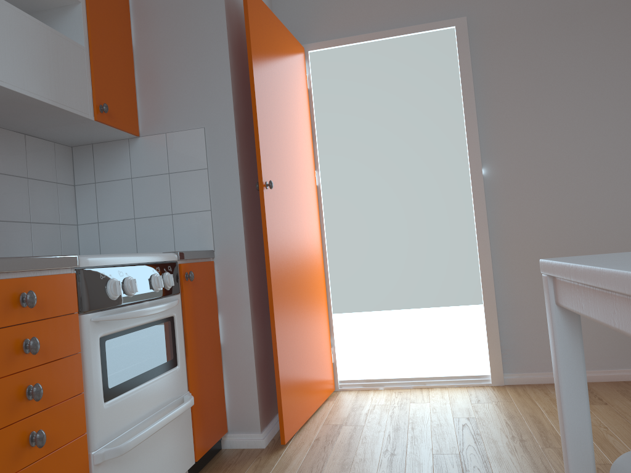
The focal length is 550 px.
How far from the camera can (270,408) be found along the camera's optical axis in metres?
2.52

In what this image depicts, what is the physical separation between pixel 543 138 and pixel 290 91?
4.62ft

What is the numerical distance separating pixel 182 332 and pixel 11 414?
87 cm

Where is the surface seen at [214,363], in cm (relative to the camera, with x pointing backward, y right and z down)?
(-230, -36, 56)

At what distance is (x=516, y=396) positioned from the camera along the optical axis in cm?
276

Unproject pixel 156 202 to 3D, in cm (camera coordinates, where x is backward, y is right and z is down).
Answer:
(-248, -65, -13)

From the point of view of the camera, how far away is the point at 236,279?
2.39 metres

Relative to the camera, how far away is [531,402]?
2635mm

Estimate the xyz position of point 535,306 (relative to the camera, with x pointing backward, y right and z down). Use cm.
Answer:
(-298, 129, 41)

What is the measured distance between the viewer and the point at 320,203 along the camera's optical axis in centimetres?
322

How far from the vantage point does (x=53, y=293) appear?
1348 millimetres

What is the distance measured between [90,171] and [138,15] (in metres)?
0.76

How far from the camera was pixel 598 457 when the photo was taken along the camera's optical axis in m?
1.93

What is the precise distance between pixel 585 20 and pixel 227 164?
6.95 feet

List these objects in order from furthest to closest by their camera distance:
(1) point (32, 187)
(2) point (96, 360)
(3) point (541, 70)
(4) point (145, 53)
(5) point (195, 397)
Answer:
1. (3) point (541, 70)
2. (4) point (145, 53)
3. (1) point (32, 187)
4. (5) point (195, 397)
5. (2) point (96, 360)

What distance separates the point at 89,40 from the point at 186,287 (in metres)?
1.06

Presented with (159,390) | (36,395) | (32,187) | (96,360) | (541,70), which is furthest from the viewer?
(541,70)

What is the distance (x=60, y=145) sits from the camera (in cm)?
250

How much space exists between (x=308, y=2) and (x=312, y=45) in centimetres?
28

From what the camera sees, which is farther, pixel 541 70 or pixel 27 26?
pixel 541 70

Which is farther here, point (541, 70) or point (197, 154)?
point (541, 70)

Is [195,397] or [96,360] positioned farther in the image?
[195,397]

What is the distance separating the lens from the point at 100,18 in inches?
89.3
